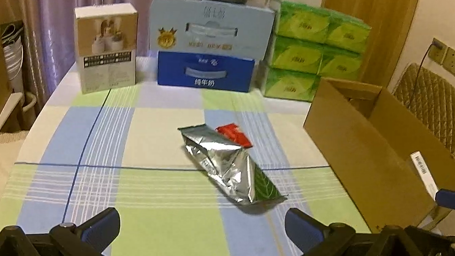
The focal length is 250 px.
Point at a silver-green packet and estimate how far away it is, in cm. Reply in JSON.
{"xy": [226, 162], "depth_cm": 38.4}
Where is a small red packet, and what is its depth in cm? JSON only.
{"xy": [232, 130], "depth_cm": 46.6}
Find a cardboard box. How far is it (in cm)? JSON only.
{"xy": [183, 24], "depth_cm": 50.1}
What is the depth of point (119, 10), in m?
0.47
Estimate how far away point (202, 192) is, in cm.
37.4
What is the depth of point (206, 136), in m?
0.41
